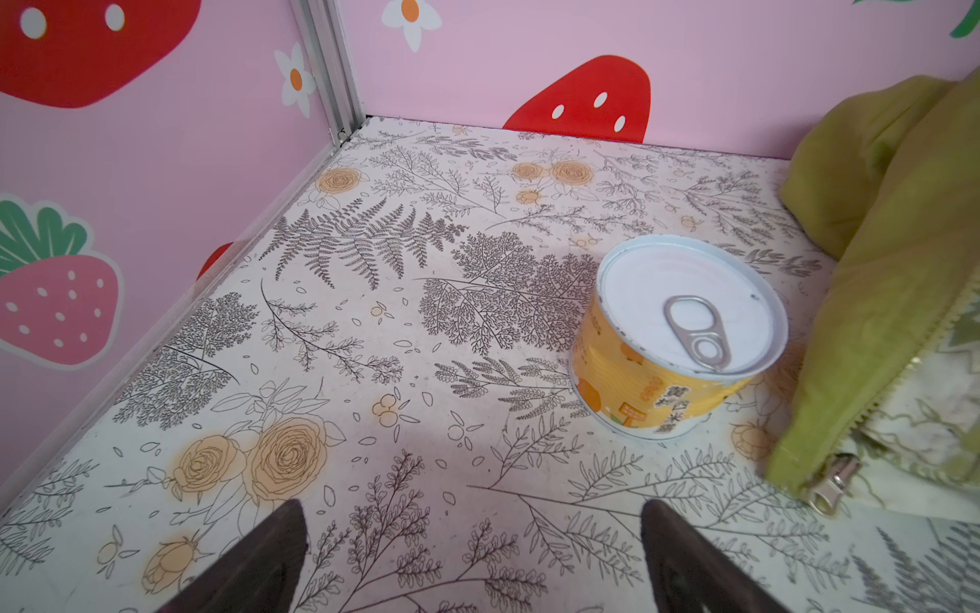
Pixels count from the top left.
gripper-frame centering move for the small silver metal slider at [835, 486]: Right: 15.9 cm; down: 3.9 cm
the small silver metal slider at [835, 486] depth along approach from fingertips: 4.0 cm
